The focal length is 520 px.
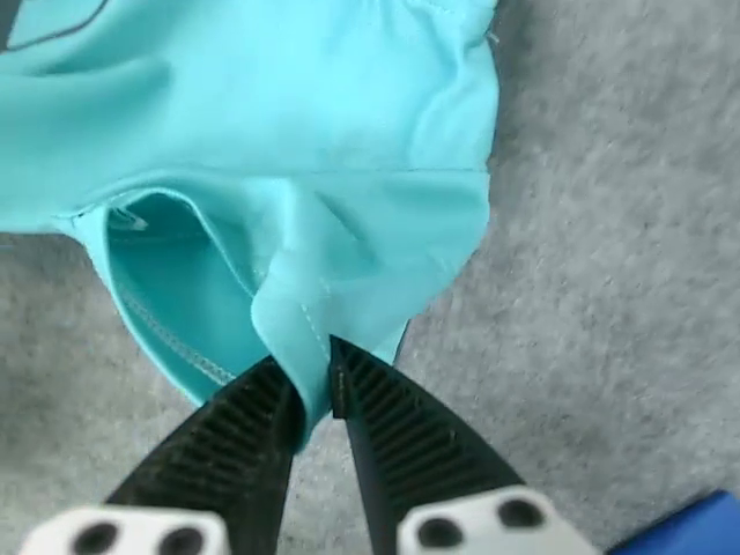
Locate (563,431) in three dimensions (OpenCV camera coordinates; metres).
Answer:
(0.097, 0.079, 0.255)

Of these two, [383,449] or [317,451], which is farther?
[317,451]

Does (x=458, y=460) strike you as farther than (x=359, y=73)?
No

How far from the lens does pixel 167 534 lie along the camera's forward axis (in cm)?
7.0

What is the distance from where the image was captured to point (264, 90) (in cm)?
19.7

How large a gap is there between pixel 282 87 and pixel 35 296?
146mm

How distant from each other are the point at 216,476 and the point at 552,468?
222mm

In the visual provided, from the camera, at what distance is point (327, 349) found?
0.425ft

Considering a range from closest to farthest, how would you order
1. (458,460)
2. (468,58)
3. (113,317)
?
(458,460) → (468,58) → (113,317)

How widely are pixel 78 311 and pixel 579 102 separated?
0.230 metres

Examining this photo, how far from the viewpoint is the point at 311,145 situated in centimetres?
20.0

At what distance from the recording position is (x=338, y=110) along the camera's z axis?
0.198 metres

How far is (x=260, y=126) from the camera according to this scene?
19.9cm

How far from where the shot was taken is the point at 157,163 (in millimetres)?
198

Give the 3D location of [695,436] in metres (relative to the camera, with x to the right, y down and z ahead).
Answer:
(0.162, 0.081, 0.256)

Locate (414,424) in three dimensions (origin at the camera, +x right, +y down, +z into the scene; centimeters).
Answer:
(1.0, 3.0, 10.0)

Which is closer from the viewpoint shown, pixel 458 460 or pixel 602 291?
pixel 458 460

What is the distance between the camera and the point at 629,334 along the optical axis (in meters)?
0.239

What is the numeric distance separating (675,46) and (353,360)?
175 millimetres

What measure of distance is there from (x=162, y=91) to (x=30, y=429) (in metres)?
0.180

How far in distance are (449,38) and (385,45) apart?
0.076ft

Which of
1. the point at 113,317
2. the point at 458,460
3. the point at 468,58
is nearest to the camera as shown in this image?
the point at 458,460

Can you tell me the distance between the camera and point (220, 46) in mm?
193
